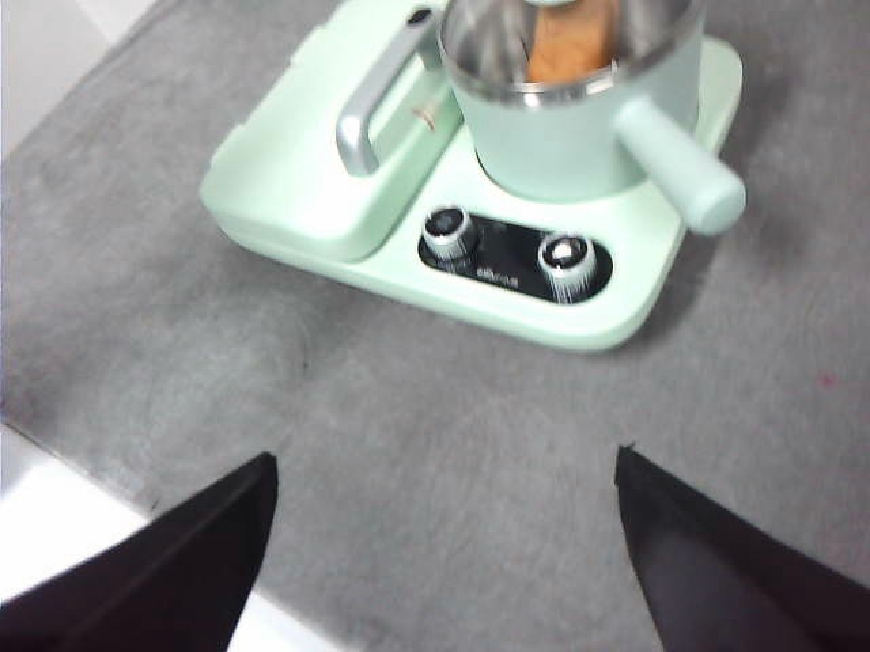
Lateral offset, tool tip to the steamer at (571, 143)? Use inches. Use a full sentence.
Centering the tool tip on the steamer at (571, 143) calls for a sideways translation of 2.9 inches to the right.
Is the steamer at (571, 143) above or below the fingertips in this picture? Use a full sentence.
In the picture, the steamer at (571, 143) is above the fingertips.
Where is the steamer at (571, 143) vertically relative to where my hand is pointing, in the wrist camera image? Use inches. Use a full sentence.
Measured in the wrist cam image, the steamer at (571, 143)'s vertical distance from the end effector's aim line is 1.6 inches up.
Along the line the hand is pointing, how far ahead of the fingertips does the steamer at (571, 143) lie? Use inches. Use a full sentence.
Measured along the approach axis, the fingertips are short of the steamer at (571, 143) by 10.5 inches.
